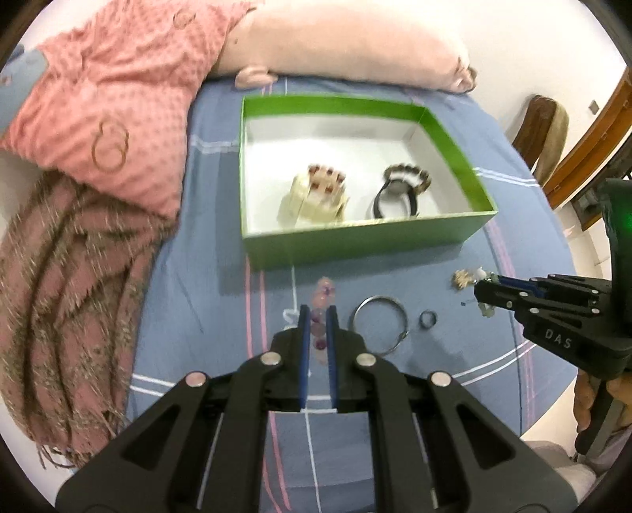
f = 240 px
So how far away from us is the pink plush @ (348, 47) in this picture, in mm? 347 mm
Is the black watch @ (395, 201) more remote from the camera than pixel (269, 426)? yes
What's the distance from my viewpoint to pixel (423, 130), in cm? 32 cm
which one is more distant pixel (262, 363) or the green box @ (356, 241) the green box @ (356, 241)
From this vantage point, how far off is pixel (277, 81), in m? 0.40 m
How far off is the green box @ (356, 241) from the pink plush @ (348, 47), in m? 0.41 m
